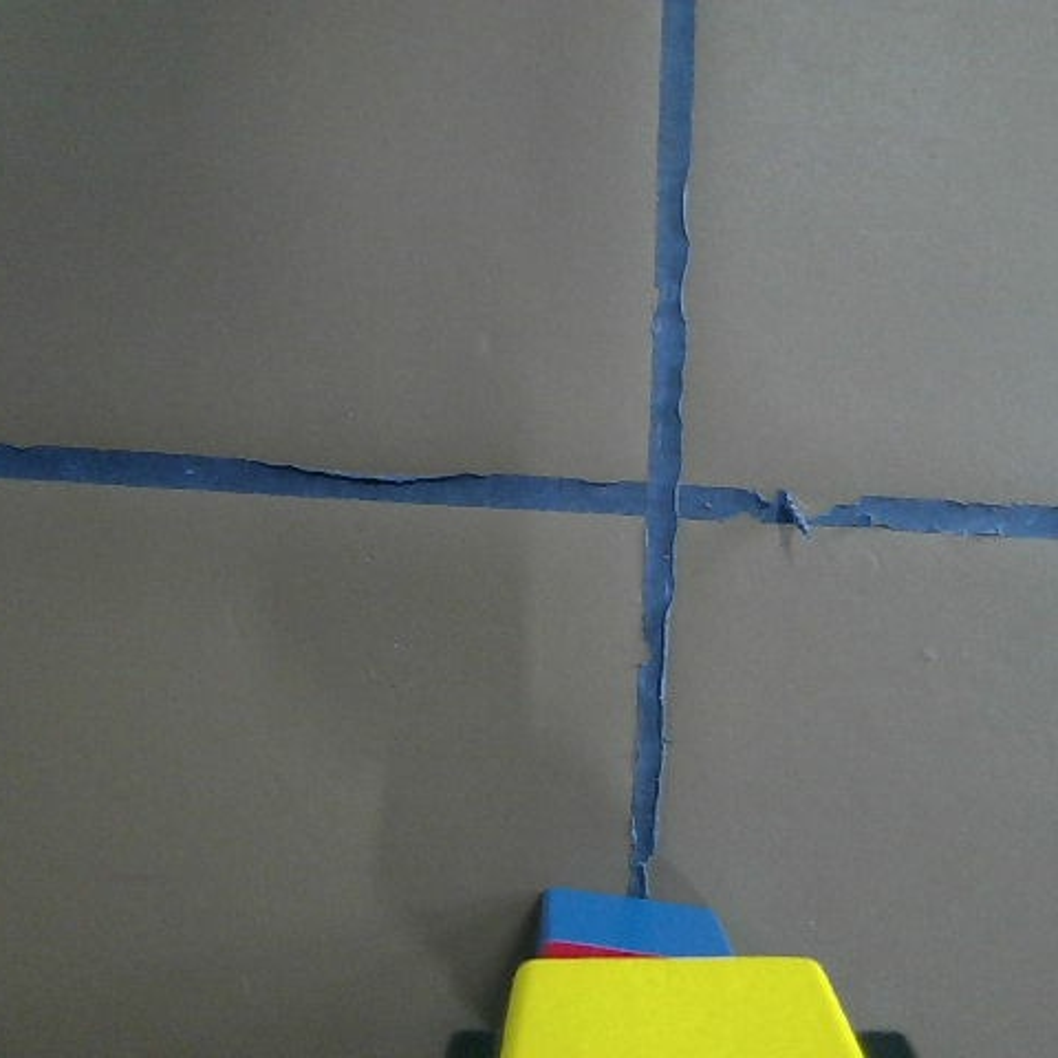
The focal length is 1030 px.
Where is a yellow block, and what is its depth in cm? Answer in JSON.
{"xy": [574, 1008], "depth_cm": 15.1}
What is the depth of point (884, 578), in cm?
30.2
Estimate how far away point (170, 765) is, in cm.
28.6
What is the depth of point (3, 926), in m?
0.282
